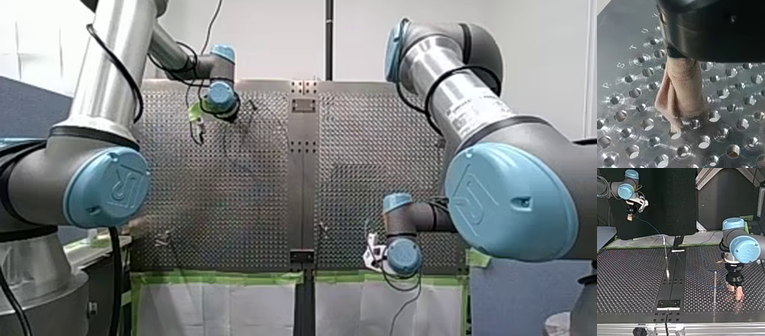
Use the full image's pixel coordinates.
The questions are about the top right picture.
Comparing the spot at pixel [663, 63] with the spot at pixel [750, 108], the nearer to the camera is the spot at pixel [750, 108].
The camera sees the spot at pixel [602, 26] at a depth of 249 mm.
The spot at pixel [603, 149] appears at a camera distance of 181 mm.
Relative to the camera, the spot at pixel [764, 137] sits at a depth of 171 mm.
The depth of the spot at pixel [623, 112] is 196 mm.
